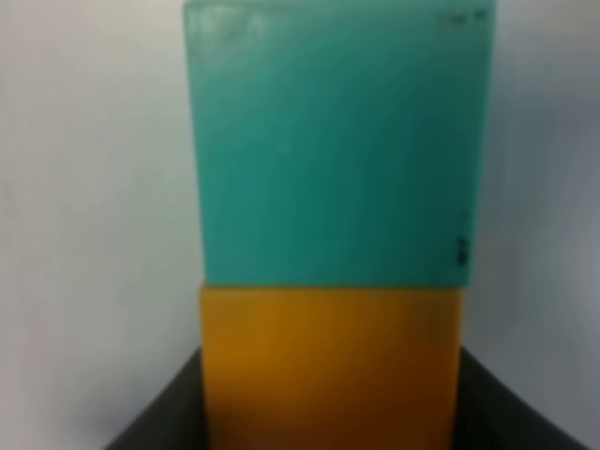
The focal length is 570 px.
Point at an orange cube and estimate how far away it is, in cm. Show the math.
Position in the image: (328, 366)
Opposite edges: (202, 367), (457, 367)
Apparent span = 457 − 202 = 255 px
Physical span ≈ 4.4 cm
Distance from the camera = focal length × physical span ÷ apparent span = 570 × 4.4 ÷ 255 = 9.8 cm
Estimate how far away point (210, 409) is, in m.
0.10
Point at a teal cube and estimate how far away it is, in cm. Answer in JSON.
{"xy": [337, 150], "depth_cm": 8.7}
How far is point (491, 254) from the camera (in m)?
0.12
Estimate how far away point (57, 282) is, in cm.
12.5
